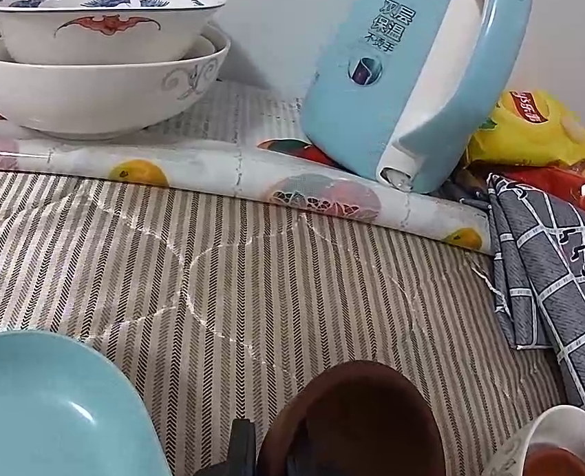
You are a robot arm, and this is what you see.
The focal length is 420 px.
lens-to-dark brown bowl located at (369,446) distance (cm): 12.1
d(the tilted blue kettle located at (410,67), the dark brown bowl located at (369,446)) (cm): 25.4
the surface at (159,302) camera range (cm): 21.1
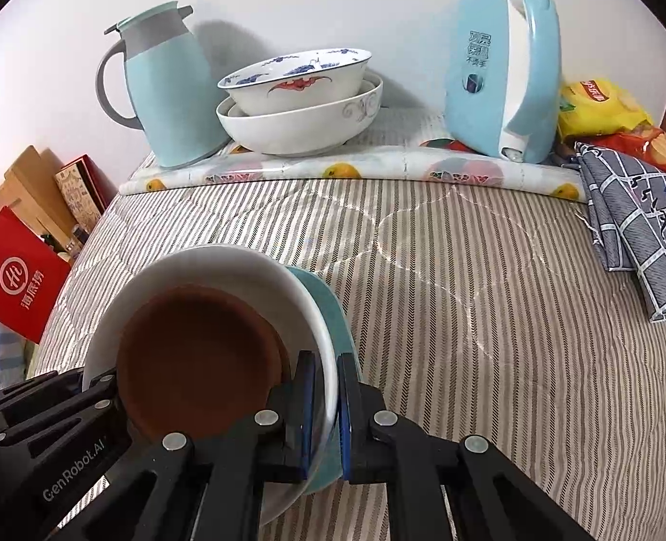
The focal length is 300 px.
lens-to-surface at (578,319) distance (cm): 17.8
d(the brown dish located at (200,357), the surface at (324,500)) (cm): 11.7
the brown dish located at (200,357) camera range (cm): 11.1
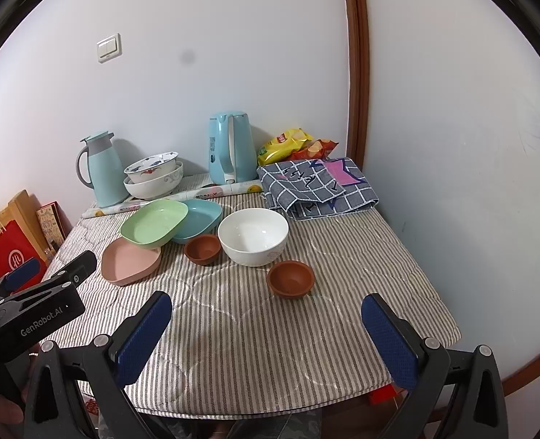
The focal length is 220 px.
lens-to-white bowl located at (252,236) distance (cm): 42.5
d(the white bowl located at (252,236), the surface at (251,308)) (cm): 14.7
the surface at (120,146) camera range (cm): 62.8
